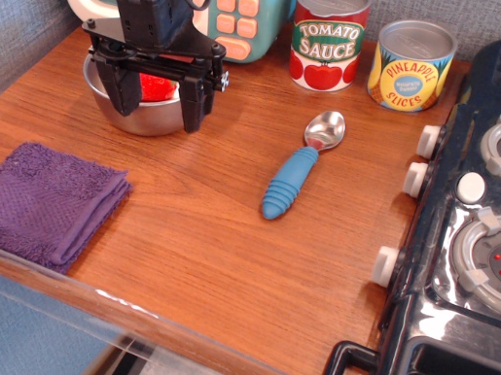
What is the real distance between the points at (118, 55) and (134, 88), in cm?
3.6
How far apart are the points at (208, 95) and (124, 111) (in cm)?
6.4
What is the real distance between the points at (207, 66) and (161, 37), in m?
0.03
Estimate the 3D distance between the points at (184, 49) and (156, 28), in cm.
2.1
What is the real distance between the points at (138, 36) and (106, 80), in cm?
5.0
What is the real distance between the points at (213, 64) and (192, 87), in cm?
2.0
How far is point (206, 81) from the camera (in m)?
0.38
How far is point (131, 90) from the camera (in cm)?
42.5
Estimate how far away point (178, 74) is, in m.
0.38
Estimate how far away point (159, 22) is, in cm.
35.4
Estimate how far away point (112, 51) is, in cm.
39.6
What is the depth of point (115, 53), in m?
0.40
